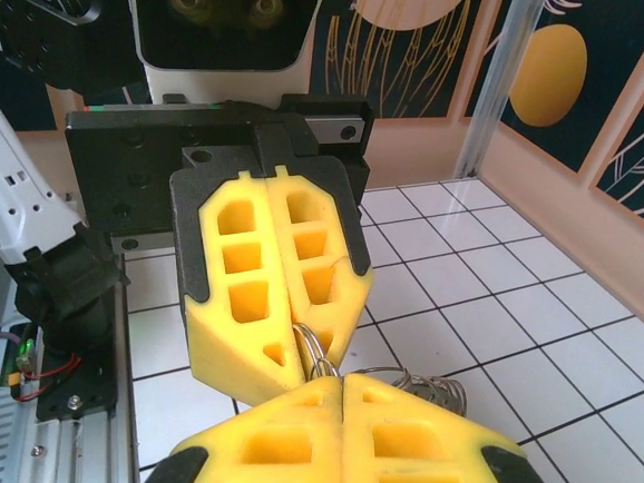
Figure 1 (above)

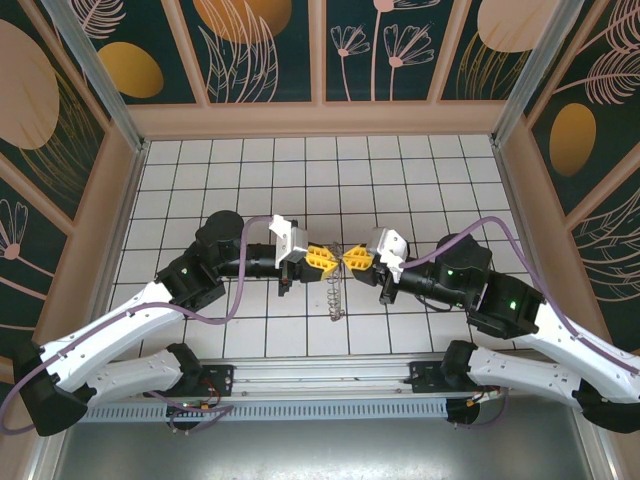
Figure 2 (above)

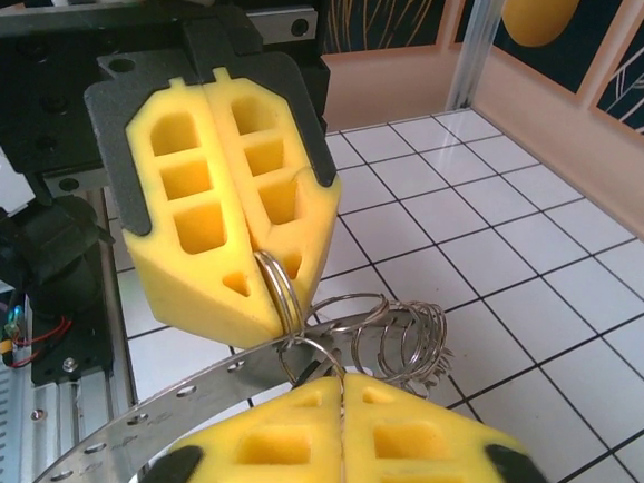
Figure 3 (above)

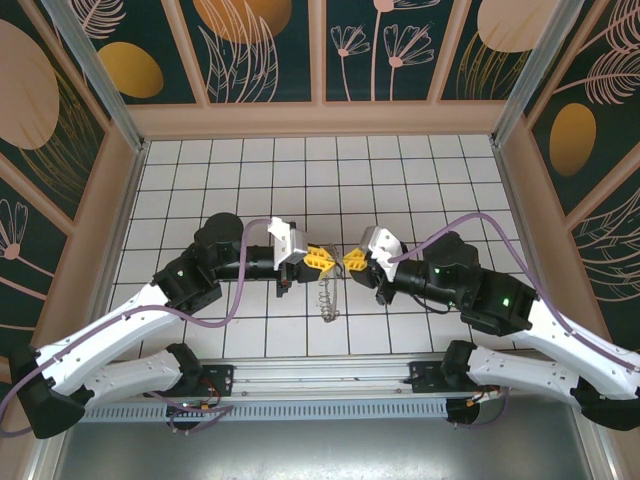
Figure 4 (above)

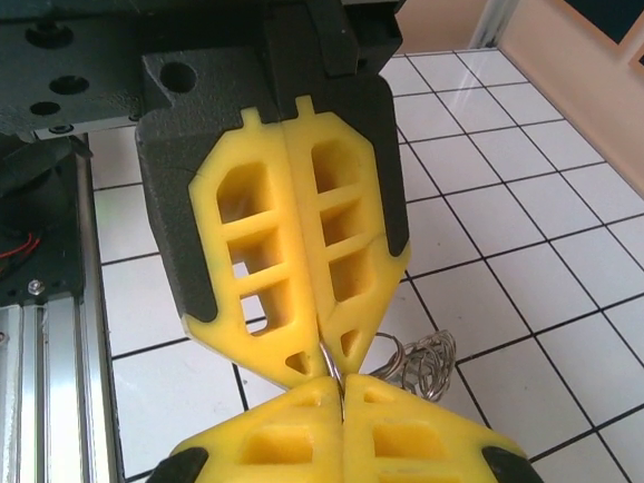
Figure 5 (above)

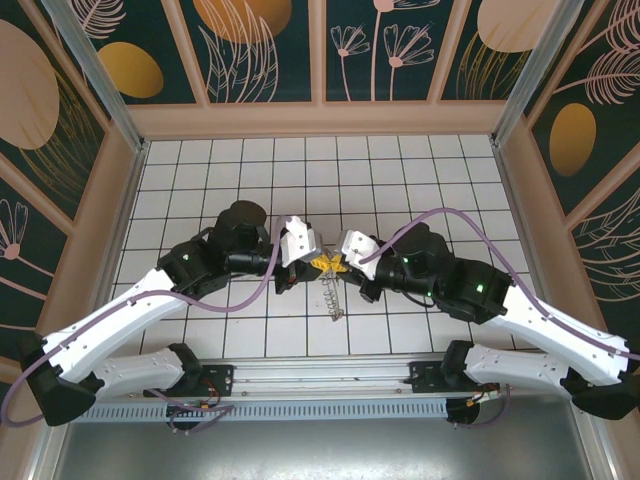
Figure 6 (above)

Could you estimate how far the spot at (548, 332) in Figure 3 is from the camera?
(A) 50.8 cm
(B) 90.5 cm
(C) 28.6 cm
(A) 50.8 cm
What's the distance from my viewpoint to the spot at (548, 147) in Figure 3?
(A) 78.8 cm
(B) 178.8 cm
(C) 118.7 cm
(A) 78.8 cm
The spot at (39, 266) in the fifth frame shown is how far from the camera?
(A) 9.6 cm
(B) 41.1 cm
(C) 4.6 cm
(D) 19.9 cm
(B) 41.1 cm
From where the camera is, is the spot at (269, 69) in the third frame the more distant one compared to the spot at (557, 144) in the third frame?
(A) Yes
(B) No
(B) No
